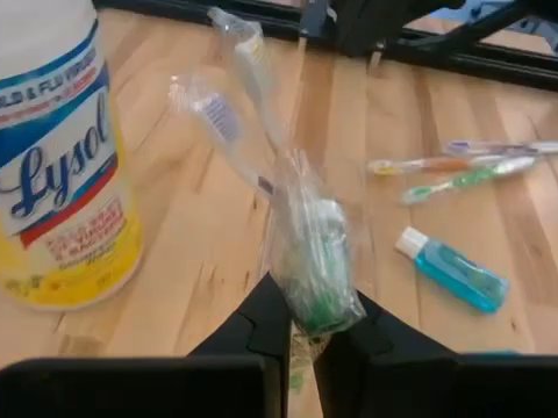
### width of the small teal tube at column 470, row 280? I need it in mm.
31

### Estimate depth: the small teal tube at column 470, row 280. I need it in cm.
30.3

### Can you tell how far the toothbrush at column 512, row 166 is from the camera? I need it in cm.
40.8

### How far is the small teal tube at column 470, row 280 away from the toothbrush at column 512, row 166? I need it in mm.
181

